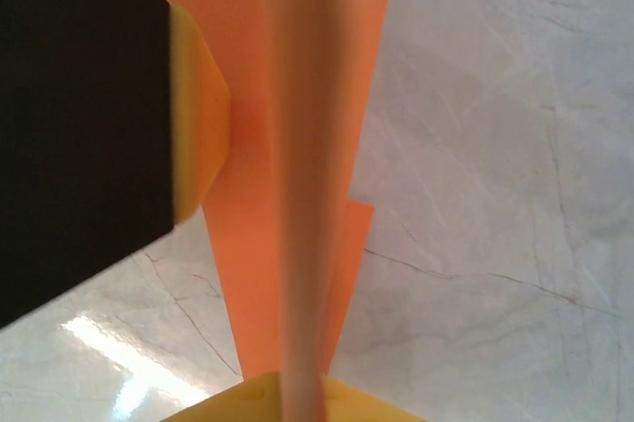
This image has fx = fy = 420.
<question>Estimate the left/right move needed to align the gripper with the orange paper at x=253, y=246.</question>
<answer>left: 1.2 cm</answer>
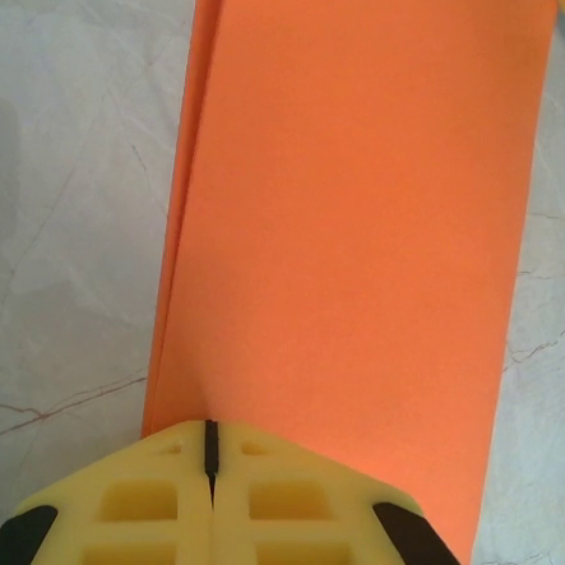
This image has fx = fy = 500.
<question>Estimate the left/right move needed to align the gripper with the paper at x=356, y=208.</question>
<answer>right: 2.9 cm</answer>
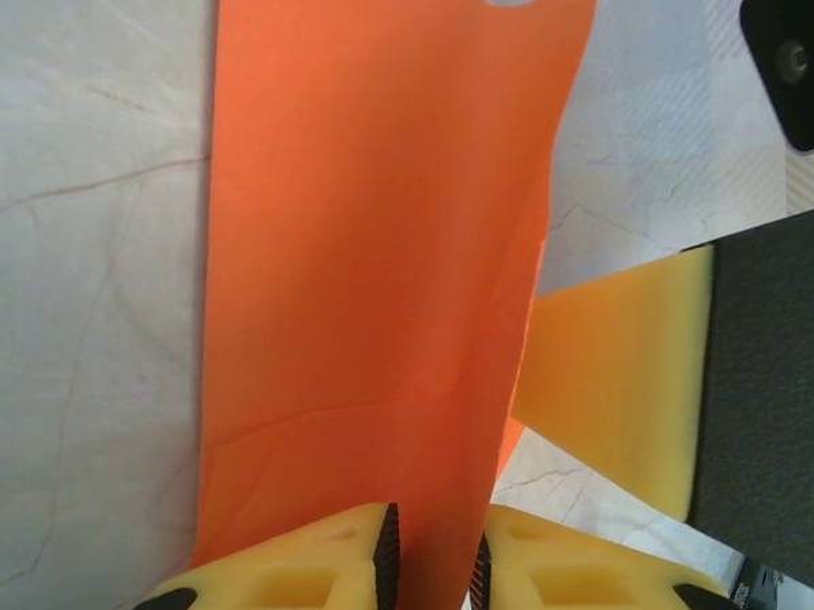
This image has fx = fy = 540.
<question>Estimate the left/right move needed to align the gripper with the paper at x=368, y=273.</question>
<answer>left: 1.2 cm</answer>
